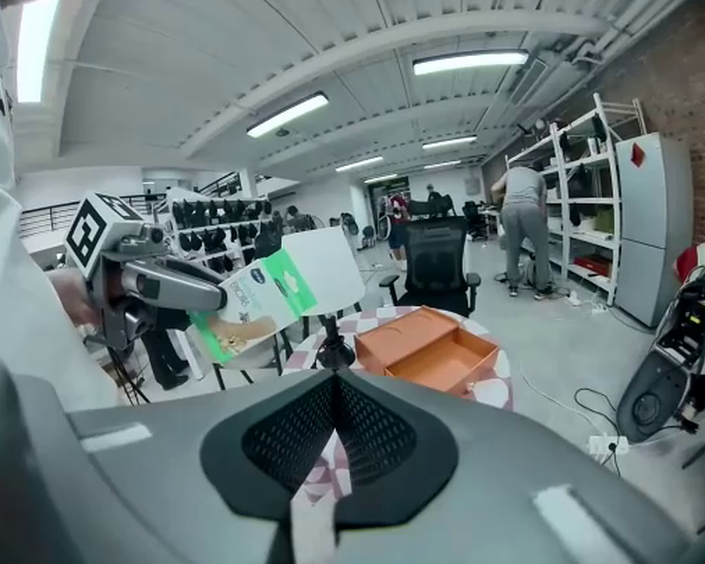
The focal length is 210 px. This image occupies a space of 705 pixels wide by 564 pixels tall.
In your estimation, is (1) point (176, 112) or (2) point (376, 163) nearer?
(1) point (176, 112)

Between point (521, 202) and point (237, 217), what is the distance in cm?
393.7

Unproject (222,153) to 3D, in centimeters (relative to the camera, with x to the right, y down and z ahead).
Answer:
(-238.7, -235.0, 307.0)

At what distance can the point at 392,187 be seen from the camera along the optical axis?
5.126 m

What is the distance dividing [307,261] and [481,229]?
6.396 meters

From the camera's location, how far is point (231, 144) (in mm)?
2852

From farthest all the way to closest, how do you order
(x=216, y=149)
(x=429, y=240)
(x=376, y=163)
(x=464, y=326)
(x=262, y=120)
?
(x=376, y=163) > (x=216, y=149) > (x=262, y=120) > (x=429, y=240) > (x=464, y=326)

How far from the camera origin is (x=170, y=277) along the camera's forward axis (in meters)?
0.154

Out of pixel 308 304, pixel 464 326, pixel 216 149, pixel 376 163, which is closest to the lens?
pixel 308 304

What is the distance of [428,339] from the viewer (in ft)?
1.624

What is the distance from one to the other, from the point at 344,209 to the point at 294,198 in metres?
1.554

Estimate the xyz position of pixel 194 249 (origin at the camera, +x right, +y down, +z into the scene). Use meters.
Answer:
(-2.108, -0.407, 2.366)

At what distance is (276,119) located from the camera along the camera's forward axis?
2.031 m

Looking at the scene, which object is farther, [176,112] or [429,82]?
[429,82]

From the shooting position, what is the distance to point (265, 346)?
106.0 centimetres

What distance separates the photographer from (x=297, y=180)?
506.9 cm

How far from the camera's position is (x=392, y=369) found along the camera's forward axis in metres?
0.459

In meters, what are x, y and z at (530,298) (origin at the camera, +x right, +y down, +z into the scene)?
(1.965, 0.208, 1.966)

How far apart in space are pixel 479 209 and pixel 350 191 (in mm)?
3634

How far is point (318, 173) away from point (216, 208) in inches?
124.44

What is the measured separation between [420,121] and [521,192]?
2.920 metres

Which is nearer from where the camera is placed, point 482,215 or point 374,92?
point 374,92

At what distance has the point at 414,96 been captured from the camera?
257.0 centimetres
